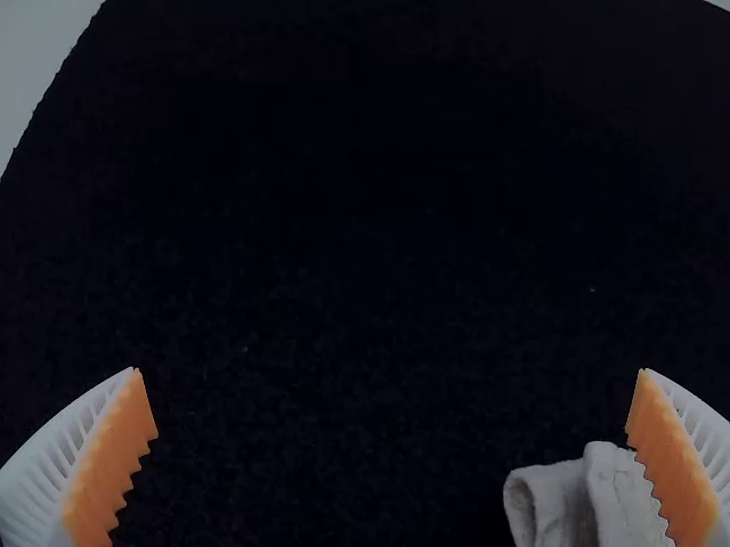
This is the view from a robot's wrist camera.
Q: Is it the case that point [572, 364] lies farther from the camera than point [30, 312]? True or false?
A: True
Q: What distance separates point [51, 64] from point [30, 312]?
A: 212 millimetres
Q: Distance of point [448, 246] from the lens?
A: 309 millimetres
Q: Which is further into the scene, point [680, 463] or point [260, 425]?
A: Point [260, 425]
